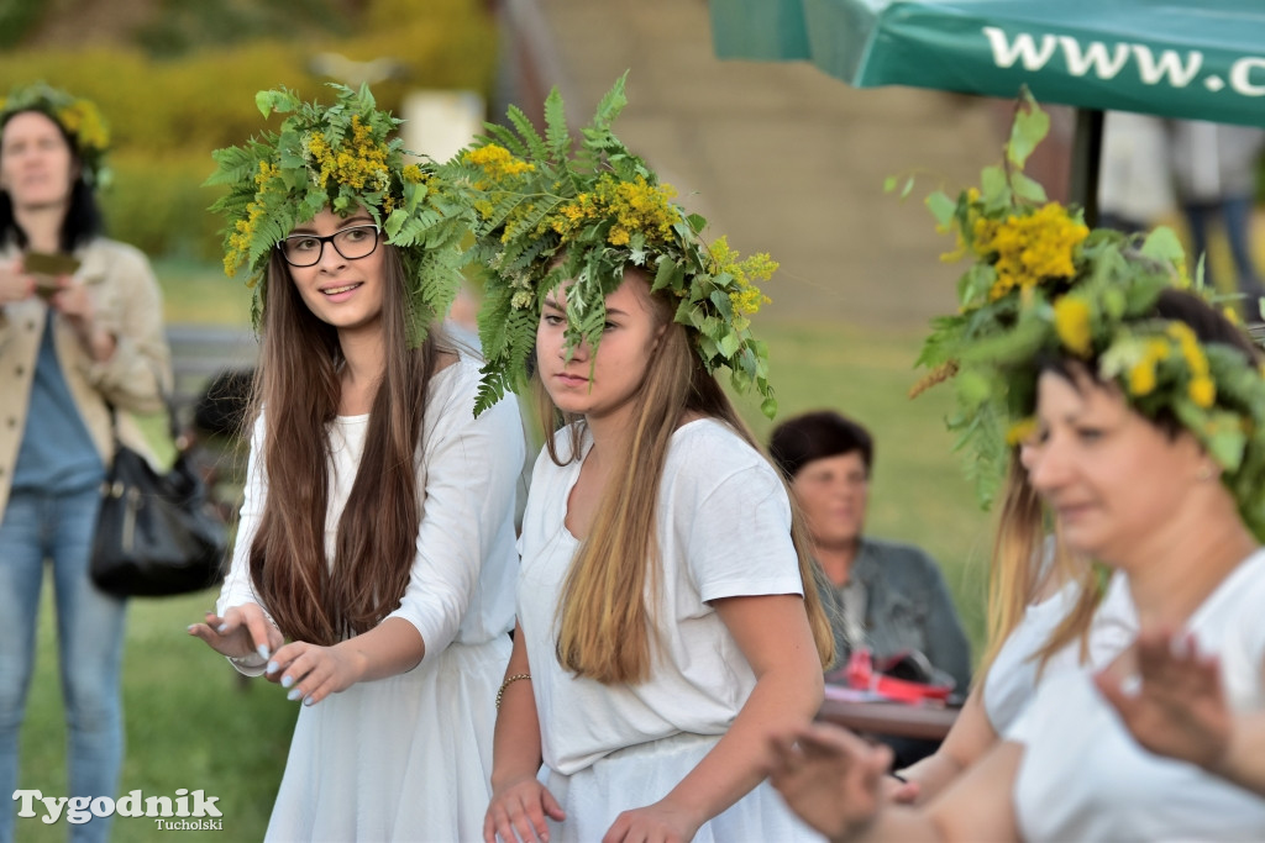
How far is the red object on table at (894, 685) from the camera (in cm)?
922.7
